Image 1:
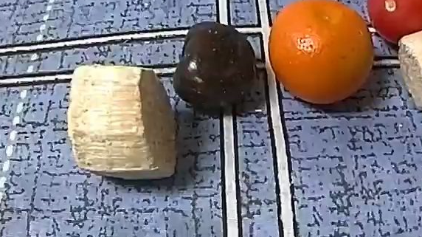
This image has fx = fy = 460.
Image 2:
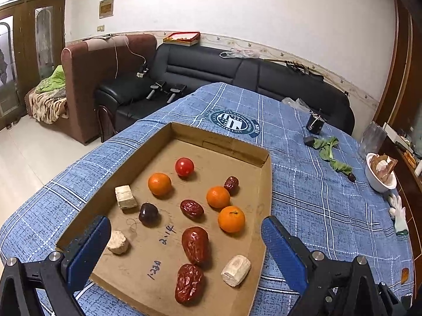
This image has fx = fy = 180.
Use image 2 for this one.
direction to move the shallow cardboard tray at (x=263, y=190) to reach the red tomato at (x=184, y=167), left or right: left
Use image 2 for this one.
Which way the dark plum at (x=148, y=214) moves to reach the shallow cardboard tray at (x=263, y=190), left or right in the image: right.
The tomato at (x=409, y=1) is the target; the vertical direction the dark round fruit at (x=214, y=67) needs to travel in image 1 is up.
